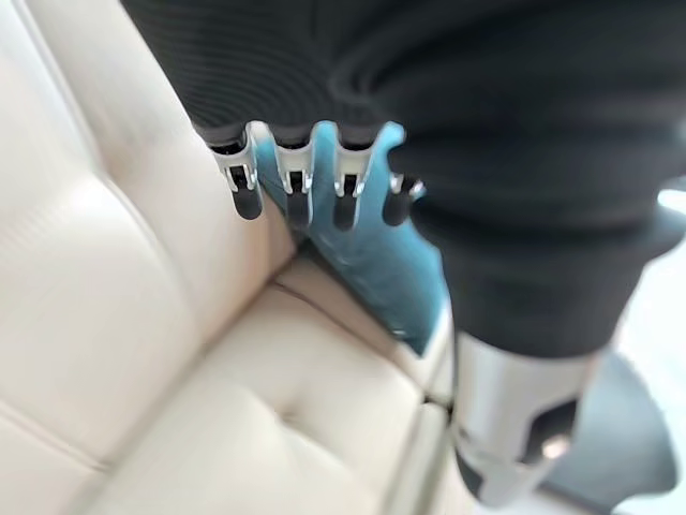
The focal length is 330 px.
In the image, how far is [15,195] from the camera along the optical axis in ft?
0.825

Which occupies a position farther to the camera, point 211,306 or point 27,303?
point 211,306

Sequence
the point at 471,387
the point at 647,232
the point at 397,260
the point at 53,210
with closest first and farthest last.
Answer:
the point at 647,232, the point at 471,387, the point at 53,210, the point at 397,260

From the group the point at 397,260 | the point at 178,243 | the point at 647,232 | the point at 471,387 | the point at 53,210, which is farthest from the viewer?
the point at 397,260

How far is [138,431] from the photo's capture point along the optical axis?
43.0cm

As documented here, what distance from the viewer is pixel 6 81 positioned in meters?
0.218

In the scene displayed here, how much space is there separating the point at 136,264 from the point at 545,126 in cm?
40.2

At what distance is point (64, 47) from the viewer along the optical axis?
237mm

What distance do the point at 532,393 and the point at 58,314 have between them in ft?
1.277

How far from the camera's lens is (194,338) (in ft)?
1.605

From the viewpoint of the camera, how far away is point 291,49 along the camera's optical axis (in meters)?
0.066

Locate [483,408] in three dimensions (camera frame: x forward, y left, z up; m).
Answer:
(0.105, -0.042, -0.041)

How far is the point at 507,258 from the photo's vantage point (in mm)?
68

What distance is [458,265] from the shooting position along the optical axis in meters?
0.076

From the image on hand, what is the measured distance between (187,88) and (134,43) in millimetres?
276

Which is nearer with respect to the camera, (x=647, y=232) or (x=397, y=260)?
(x=647, y=232)

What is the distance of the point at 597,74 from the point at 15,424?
47.1 cm

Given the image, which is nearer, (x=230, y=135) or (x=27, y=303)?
(x=230, y=135)

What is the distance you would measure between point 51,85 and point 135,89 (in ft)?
0.205

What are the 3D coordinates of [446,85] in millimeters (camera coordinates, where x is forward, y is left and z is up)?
(54, -15, 31)

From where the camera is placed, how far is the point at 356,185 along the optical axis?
175mm

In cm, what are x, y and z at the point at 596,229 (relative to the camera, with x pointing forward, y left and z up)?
(6.2, -4.5, 0.9)

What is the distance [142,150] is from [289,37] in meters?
0.321
